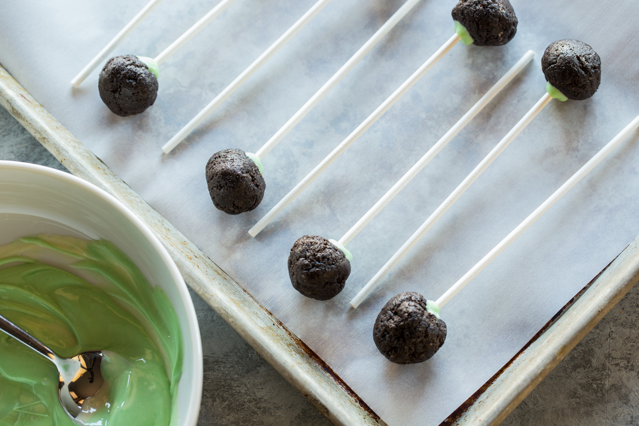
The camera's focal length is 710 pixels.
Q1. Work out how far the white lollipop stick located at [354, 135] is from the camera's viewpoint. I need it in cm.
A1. Approximately 35 cm.

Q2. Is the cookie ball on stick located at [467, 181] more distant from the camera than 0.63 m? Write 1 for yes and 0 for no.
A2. 0

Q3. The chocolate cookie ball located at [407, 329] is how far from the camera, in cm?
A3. Roughly 31 cm from the viewpoint.

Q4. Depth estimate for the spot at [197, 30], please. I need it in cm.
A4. The camera is 36 cm from the spot at [197, 30].

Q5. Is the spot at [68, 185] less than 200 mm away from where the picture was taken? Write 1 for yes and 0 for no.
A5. 0

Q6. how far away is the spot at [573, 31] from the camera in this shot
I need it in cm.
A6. Around 36 cm.

